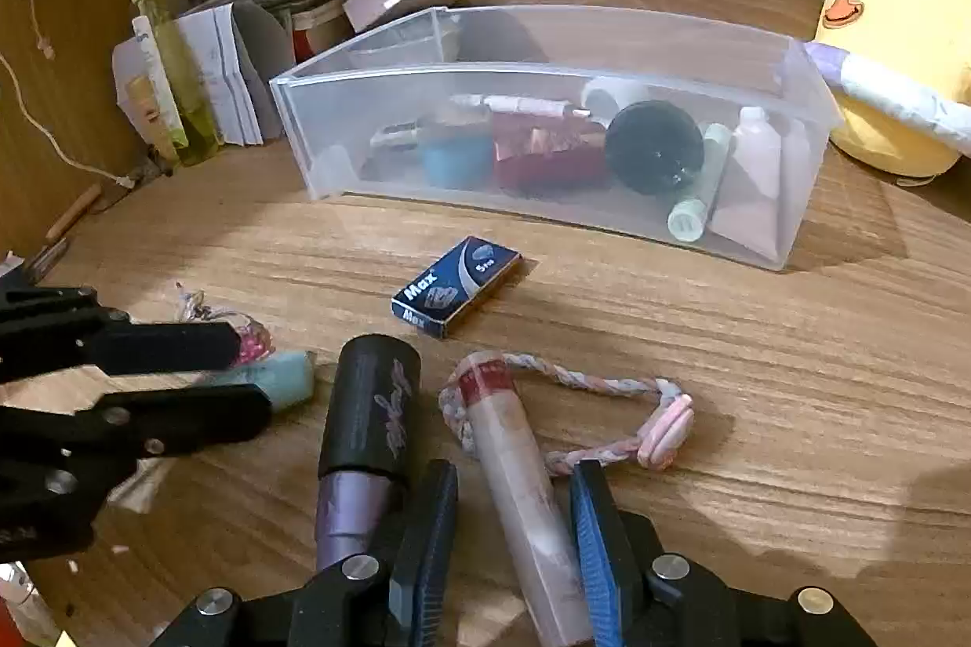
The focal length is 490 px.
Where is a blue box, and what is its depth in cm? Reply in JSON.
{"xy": [467, 273], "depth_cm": 18.5}
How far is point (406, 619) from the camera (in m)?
0.067
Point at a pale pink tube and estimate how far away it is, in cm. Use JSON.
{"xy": [537, 535], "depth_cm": 10.5}
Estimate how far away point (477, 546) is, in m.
0.121
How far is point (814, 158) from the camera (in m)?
0.135
